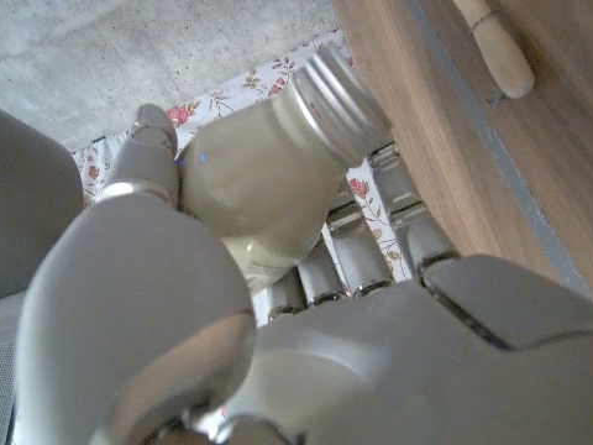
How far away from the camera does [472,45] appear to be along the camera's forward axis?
0.256m

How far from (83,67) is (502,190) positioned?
3.317 ft

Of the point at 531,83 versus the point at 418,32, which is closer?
the point at 531,83

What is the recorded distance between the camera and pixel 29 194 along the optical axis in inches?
4.74

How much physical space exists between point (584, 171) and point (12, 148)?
31.3 centimetres

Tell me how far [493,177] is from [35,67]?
1.083 meters

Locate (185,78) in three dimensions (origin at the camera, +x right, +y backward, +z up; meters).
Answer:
(-0.354, -0.849, 0.419)

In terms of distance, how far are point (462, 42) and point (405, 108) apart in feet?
0.514

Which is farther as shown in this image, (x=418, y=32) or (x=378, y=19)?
(x=378, y=19)

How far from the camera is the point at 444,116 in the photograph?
0.325 metres

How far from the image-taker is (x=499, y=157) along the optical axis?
0.252 metres

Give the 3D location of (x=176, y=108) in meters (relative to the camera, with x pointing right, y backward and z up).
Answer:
(-0.358, -0.784, 0.310)

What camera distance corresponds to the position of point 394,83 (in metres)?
0.443

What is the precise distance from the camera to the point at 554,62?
18.8cm

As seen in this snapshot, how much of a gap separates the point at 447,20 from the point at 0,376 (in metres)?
1.683

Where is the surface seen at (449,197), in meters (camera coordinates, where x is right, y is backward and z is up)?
(0.180, -0.353, 0.027)

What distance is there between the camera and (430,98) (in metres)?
0.347

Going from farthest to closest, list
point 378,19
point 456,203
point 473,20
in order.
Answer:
point 378,19
point 456,203
point 473,20

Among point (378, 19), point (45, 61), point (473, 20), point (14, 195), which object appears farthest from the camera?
point (45, 61)

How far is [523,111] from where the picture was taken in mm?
218

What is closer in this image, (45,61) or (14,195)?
(14,195)

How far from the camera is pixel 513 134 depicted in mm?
233

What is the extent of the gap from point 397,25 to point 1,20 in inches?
35.82
